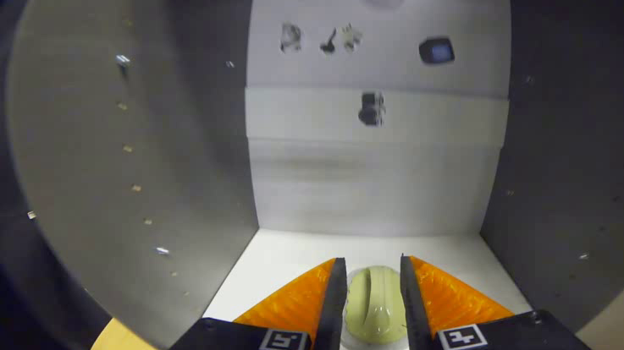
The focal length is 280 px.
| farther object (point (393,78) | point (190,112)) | point (393,78) |
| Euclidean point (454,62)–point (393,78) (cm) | 7.9 |
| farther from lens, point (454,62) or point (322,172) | point (322,172) |
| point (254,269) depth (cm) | 31.0 |
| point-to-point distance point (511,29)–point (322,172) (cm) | 33.1 |
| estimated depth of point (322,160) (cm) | 34.6 |
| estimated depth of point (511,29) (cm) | 23.3 |
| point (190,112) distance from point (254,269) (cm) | 20.8 |
